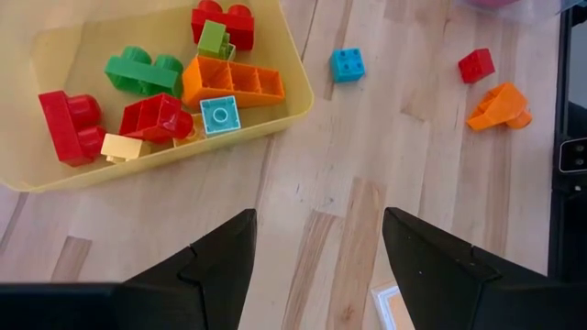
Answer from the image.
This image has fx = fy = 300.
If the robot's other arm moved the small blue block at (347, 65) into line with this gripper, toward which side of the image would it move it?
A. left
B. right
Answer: A. left
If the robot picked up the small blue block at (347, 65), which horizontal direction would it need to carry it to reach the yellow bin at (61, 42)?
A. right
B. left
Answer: B. left
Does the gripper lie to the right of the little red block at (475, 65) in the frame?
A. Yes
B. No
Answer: B. No
